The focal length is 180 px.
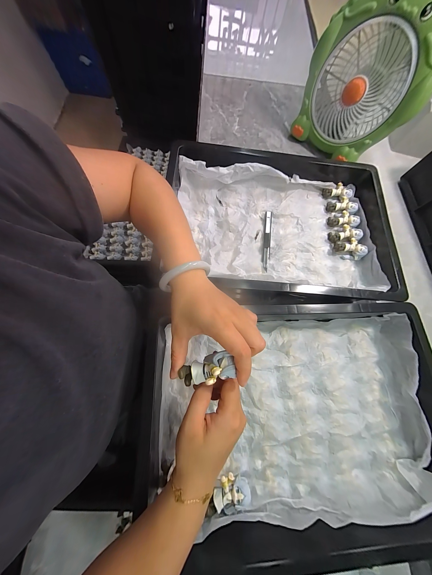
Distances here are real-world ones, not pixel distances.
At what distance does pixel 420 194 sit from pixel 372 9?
1.223 ft

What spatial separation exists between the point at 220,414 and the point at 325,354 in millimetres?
247

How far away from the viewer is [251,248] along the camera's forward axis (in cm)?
38.8

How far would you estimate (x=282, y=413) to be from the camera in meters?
0.297

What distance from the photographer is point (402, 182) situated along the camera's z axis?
498 millimetres

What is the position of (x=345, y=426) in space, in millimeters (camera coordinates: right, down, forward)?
(210, 227, 295)

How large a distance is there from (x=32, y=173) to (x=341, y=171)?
0.554 meters

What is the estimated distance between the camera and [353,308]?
29.9cm

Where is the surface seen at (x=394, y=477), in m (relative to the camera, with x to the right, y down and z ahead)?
(0.277, 0.296, 0.282)

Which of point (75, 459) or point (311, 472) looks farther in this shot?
point (311, 472)

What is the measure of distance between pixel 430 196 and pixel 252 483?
0.701m

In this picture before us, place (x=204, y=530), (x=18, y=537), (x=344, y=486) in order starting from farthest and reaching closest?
(x=344, y=486)
(x=204, y=530)
(x=18, y=537)

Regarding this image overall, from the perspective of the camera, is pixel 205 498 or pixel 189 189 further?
pixel 189 189

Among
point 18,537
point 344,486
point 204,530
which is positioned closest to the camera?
point 18,537

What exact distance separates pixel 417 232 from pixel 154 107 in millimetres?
1540

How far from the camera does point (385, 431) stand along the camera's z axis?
0.304 m

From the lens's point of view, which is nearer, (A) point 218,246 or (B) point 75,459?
(B) point 75,459

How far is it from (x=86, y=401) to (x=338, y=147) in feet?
2.325

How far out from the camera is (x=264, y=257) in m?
0.375

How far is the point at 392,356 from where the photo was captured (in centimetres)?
32.5

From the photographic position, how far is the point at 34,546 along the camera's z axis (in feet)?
1.245

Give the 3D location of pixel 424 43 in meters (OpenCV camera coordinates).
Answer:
(0.353, -0.415, 0.308)

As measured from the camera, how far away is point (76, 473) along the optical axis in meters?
0.180
